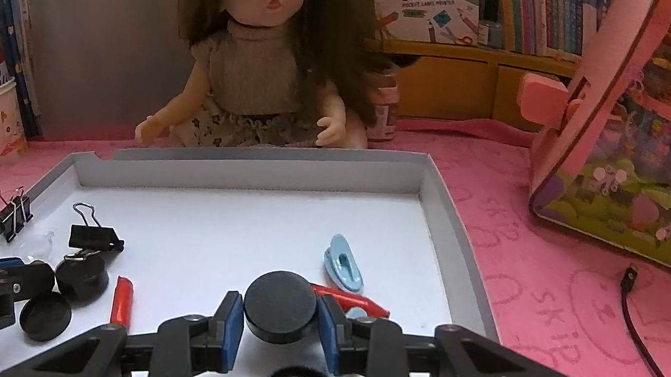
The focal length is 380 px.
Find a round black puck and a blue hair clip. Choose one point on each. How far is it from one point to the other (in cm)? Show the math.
Round black puck: pixel (279, 303), depth: about 14.8 cm
Blue hair clip: pixel (339, 261), depth: about 20.9 cm
Gap in the image plane: about 3.4 cm
Depth gap = 20.9 - 14.8 = 6.1 cm
Straight-line distance = sqrt(gap in the image plane^2 + depth gap^2) = sqrt(3.4^2 + 6.1^2) = 7.0 cm
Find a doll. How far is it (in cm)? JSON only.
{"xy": [276, 19], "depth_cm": 28.3}
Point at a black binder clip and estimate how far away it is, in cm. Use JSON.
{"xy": [12, 217], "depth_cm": 23.1}
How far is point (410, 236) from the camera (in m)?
0.240
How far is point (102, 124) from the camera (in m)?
0.423
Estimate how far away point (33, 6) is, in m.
0.361
